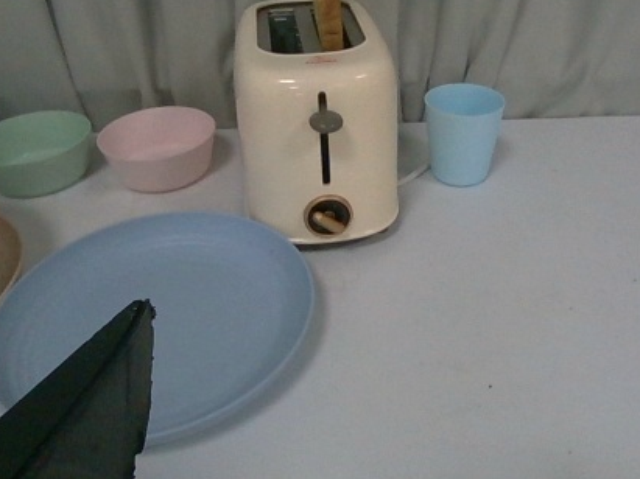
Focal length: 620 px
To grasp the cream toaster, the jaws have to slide left.
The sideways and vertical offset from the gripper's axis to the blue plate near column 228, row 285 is 9.1 cm left and 26.0 cm down.
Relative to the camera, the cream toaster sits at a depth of 46.6 cm.
